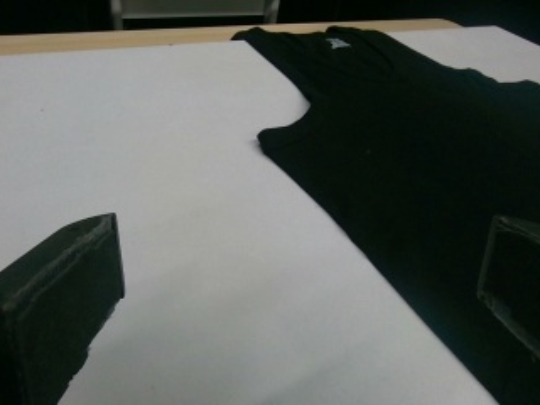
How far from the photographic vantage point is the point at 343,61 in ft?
1.348

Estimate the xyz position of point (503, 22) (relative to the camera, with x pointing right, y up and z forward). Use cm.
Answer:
(43.0, 33.1, 67.0)

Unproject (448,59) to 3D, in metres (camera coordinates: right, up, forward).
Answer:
(0.235, 0.188, 0.481)

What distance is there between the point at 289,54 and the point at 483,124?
0.207 meters

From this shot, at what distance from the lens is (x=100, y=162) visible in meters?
0.233

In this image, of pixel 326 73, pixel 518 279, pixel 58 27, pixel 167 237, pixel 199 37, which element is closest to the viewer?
pixel 518 279

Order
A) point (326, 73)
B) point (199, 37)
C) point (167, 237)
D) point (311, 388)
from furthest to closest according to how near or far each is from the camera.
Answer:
point (199, 37) → point (326, 73) → point (167, 237) → point (311, 388)

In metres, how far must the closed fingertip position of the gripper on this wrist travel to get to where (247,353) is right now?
0.079

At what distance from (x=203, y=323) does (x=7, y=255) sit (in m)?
0.101

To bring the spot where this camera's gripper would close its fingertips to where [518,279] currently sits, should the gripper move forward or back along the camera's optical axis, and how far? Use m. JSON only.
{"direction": "back", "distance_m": 0.036}

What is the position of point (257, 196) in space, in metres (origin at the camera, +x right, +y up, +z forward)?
(-0.008, 0.004, 0.233)

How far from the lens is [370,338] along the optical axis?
0.579 feet

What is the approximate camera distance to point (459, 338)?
7.18 inches

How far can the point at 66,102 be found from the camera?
272mm

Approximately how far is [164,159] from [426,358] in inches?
7.54

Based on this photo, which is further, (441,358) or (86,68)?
(86,68)

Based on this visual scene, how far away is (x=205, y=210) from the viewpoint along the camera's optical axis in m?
0.218

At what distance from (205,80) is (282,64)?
0.298 feet

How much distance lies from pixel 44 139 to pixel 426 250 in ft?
0.831

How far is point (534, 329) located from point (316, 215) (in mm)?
159

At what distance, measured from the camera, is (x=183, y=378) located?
150 millimetres

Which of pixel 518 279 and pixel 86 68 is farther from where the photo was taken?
pixel 86 68

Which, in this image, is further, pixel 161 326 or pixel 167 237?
pixel 167 237

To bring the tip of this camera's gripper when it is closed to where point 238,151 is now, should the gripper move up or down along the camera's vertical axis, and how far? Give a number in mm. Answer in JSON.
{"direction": "up", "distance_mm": 45}

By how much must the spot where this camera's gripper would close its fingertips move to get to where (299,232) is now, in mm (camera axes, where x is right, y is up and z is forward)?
(8, -10, 105)

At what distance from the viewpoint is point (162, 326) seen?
164 mm

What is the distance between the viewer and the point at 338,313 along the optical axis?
0.184 metres
